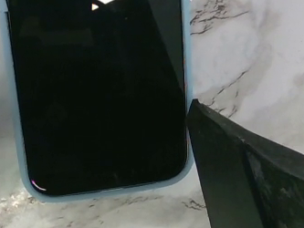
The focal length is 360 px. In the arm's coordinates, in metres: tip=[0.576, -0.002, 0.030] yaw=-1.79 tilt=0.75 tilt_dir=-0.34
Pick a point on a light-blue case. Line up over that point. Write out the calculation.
Light-blue case: pixel (93, 18)
Spot straight below the gripper: (85, 113)
Gap right in the image ≈ 0.004 m
Gap up in the image ≈ 0.039 m
Image right, in the arm's axes = (cos(yaw), sin(yaw)) = (cos(-1.79), sin(-1.79)) = (-0.217, -0.976)
Image up, in the arm's axes = (-sin(yaw), cos(yaw)) = (0.976, -0.217)
Move = gap right · image right + gap up · image up = 0.004 · (-0.217, -0.976) + 0.039 · (0.976, -0.217) = (0.037, -0.012) m
New position = tip + move = (0.576, -0.002) + (0.037, -0.012) = (0.613, -0.014) m
Length of the move = √(0.037² + (-0.012)²) = 0.039 m
Lined up before moving (within 0.02 m)? 0.039 ≥ 0.02, so no
